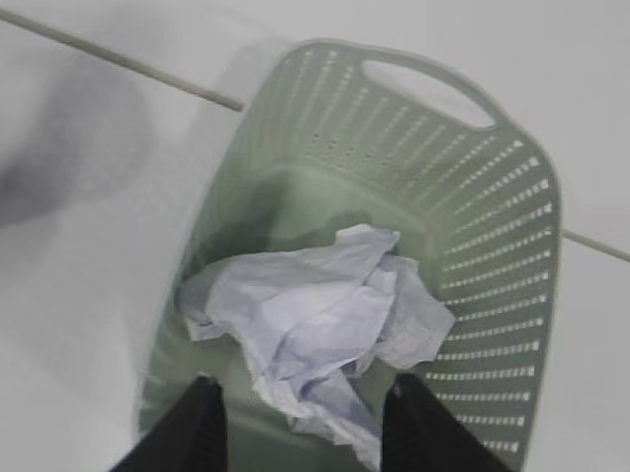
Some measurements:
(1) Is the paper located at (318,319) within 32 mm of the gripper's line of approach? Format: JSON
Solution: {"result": false}
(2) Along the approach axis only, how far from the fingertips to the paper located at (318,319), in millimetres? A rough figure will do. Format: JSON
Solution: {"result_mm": 135}
